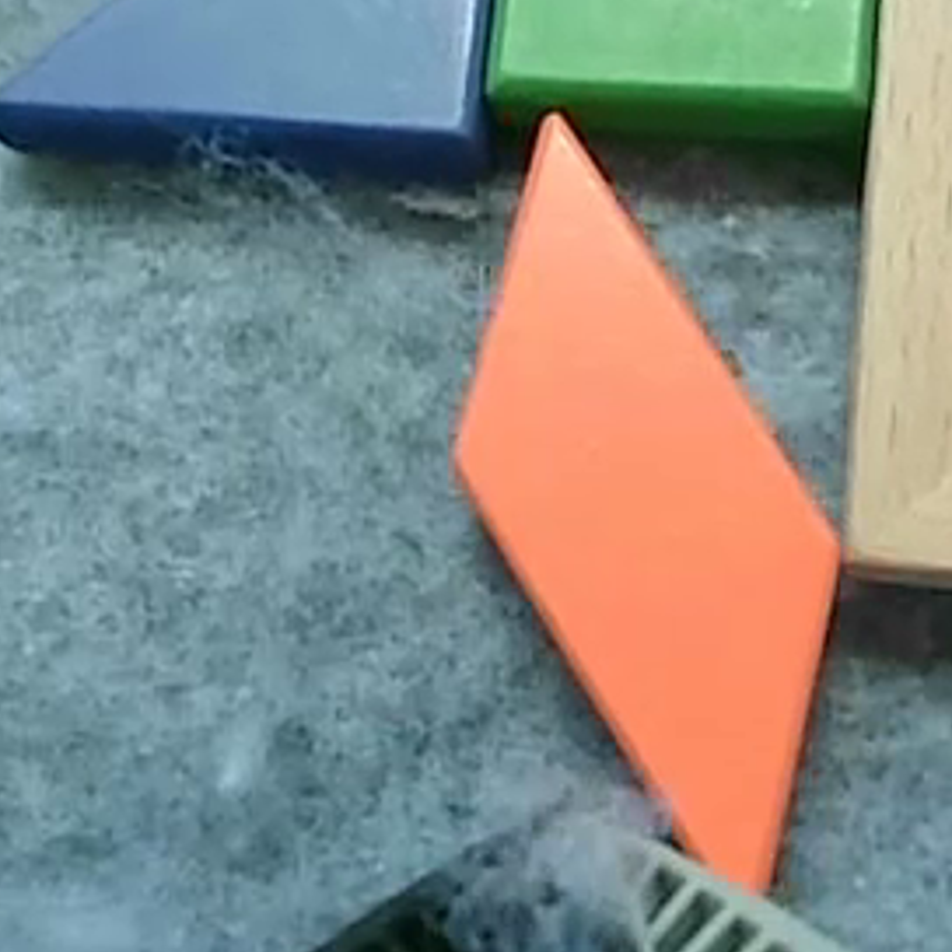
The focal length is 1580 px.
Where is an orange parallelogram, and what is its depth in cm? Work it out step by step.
Position in the image: (656, 586)
Endpoints: (522, 589), (770, 431)
Size in the image = sqrt((770 - 522)^2 + (589 - 431)^2) = 294 px
Actual size: about 2.5 cm
Distance from the camera = focal length * actual size / size in the image = 1580 * 2.5 / 294 = 13.4 cm
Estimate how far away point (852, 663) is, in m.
0.14
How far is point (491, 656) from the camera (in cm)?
14.1
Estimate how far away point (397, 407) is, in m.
0.14
